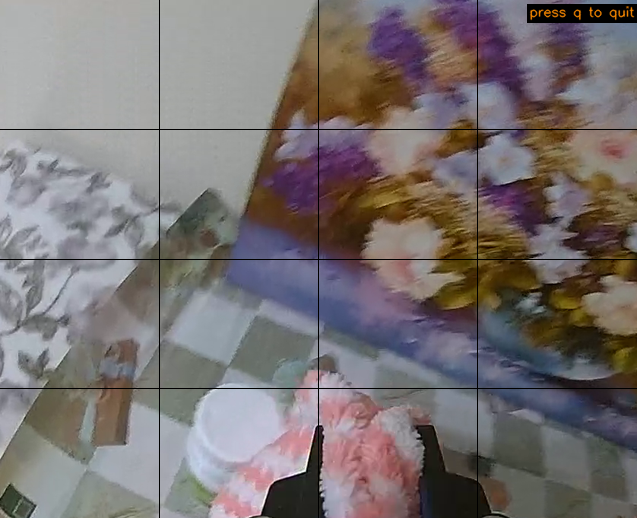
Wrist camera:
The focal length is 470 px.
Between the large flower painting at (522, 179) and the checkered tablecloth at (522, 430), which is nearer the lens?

the large flower painting

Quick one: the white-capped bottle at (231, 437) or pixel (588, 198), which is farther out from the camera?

pixel (588, 198)

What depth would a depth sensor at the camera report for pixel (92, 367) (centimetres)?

about 33.1 cm

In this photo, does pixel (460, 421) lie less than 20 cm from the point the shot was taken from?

no

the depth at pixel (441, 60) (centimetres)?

about 32.3 cm

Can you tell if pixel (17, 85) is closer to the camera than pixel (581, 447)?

no

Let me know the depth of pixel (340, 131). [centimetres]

about 36.4 cm

